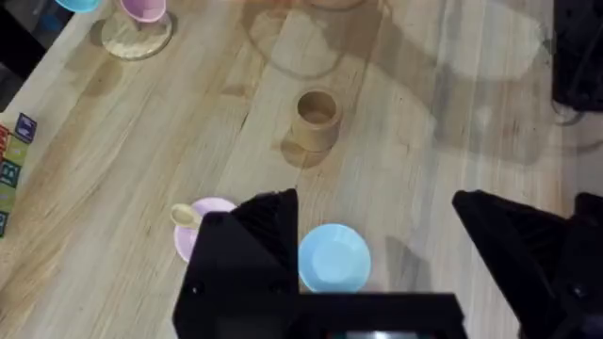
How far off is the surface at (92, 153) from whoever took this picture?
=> 43.0 cm
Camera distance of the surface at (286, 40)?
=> 49.4 cm
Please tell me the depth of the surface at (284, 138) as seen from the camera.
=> 43.3 cm
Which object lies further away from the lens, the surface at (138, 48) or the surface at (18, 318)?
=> The surface at (138, 48)
